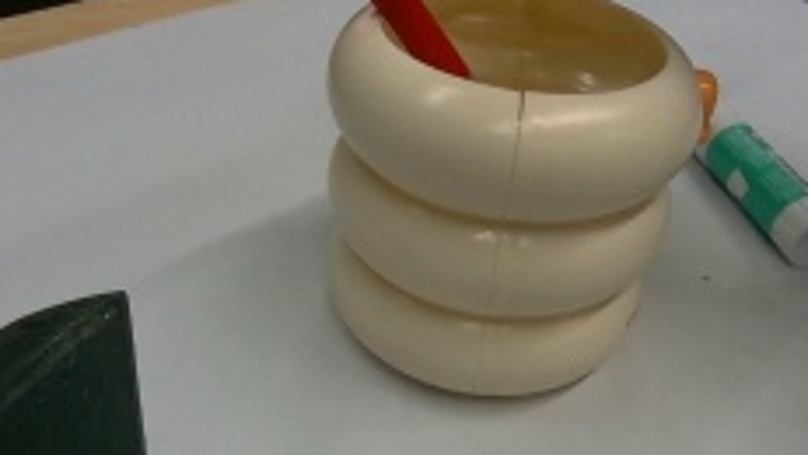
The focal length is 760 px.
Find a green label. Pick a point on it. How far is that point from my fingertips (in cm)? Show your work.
Where the fingertips would meet: at (505, 345), depth: about 11.4 cm
Green label: at (764, 180), depth: about 31.3 cm
Ahead = object depth - fingertip depth = 31.3 - 11.4 = 19.9 cm
Right of the fingertips: about 12.4 cm
Down from the fingertips: about -5.5 cm
Total distance = sqrt(ahead^2 + right^2 + down^2) = sqrt(19.9^2 + 12.4^2 + (-5.5)^2) = 24.1 cm
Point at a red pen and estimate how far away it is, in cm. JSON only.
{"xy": [397, 1], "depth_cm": 19.9}
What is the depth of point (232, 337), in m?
0.248
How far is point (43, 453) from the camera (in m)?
0.068
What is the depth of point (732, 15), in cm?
51.8
